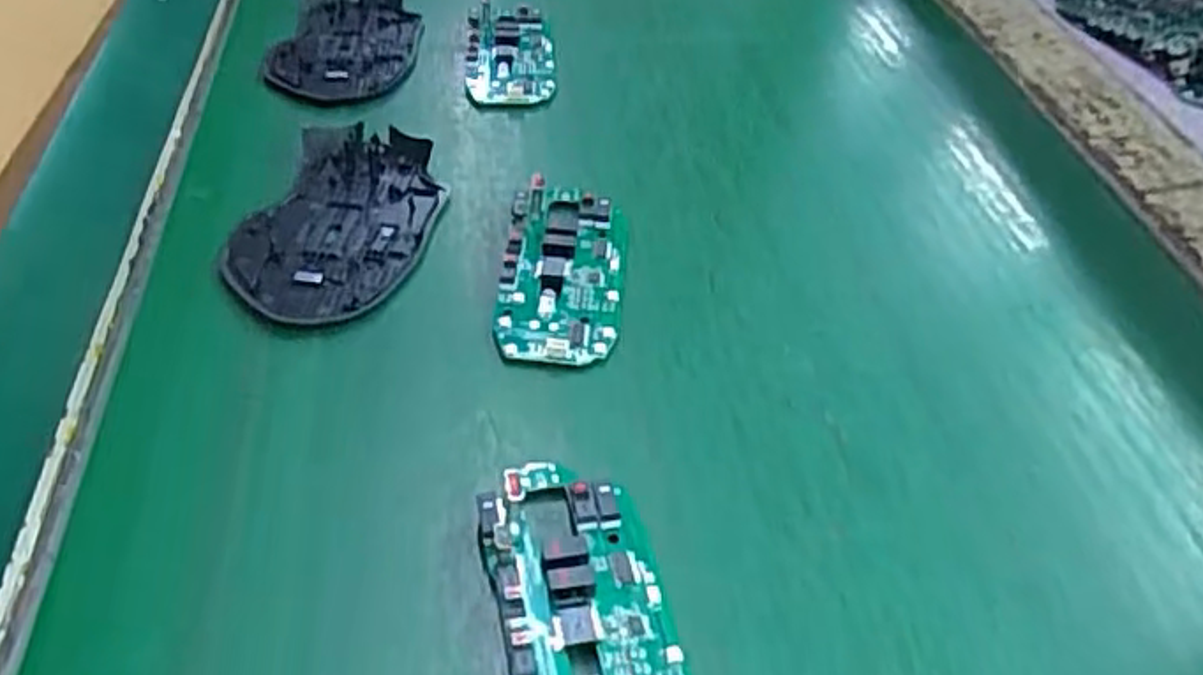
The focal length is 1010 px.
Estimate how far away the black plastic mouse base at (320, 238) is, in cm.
41.9
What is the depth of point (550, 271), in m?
0.376
